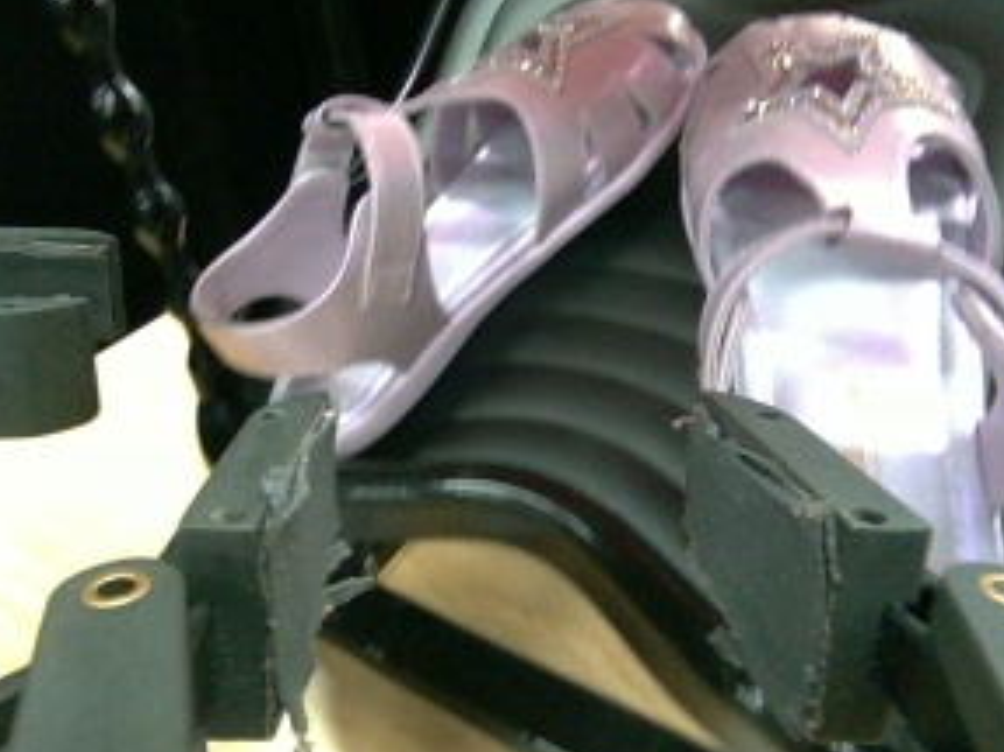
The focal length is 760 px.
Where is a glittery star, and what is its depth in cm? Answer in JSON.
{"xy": [837, 82], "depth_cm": 18.0}
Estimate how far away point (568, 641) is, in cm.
29.1
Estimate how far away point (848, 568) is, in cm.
6.8
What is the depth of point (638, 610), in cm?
17.5
